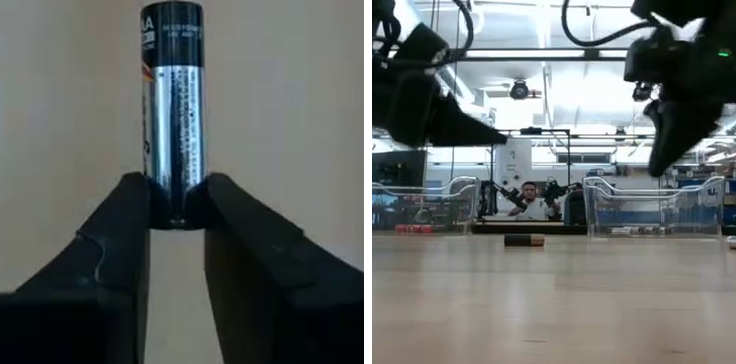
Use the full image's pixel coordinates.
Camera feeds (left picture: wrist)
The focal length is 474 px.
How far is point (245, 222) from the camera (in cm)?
7.9
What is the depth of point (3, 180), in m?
0.17
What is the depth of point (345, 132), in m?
0.19
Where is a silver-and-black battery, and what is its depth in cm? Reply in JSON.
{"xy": [174, 98], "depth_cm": 9.7}
